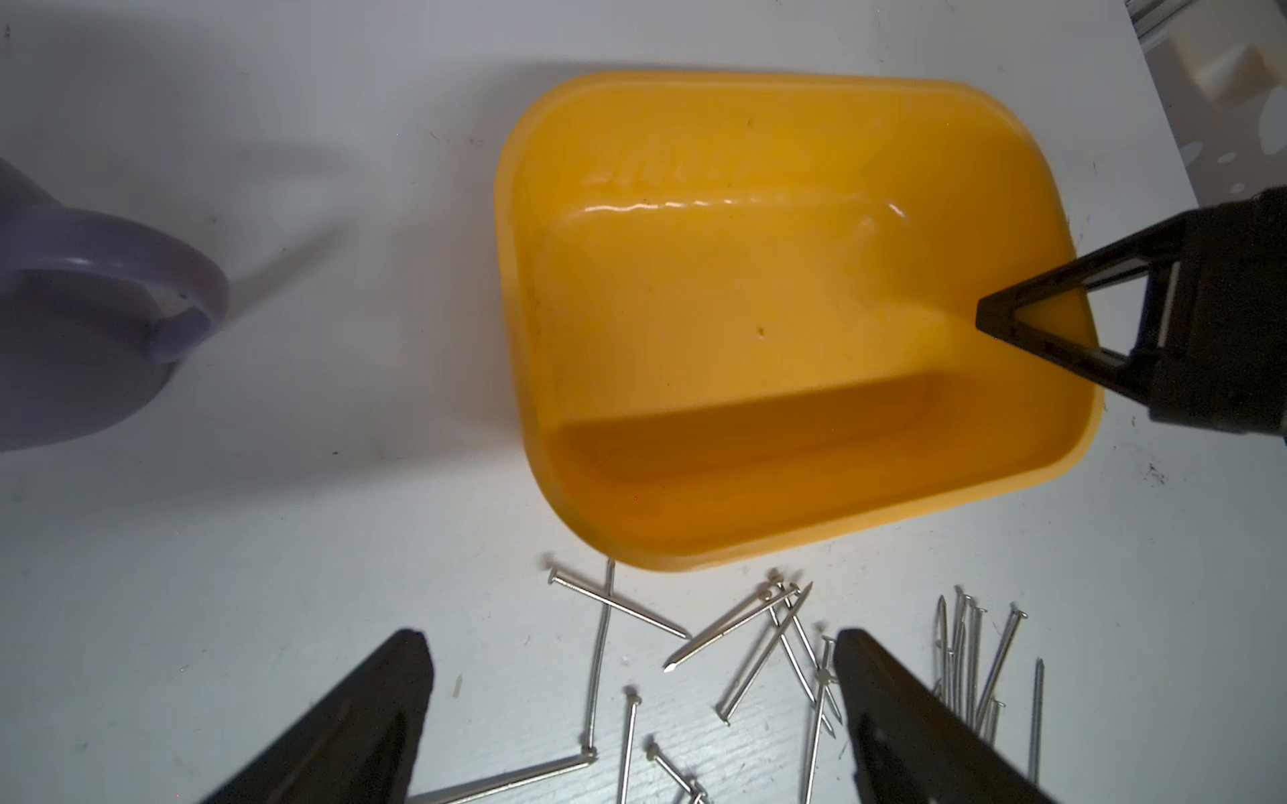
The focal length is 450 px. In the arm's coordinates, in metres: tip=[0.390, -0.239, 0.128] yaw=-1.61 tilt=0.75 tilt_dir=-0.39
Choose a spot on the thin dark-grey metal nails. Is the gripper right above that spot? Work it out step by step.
Thin dark-grey metal nails: at (730, 628)
Where the gripper would land: (560, 574)
Gap right in the picture ≈ 0.081 m
Gap up in the picture ≈ -0.026 m
Picture right, in the arm's axes = (cos(yaw), sin(yaw)) = (cos(-1.61), sin(-1.61)) = (-0.039, -0.999)
Picture up, in the arm's axes = (-sin(yaw), cos(yaw)) = (0.999, -0.039)
Move = gap right × picture right + gap up × picture up = 0.081 × (-0.039, -0.999) + (-0.026) × (0.999, -0.039) = (-0.029, -0.080) m
Target = tip + move = (0.390, -0.239) + (-0.029, -0.080) = (0.361, -0.319) m
Distance to move = √((-0.029)² + (-0.080)²) = 0.085 m
Lined up (within 0.02 m)? 0.085 ≥ 0.02, so no
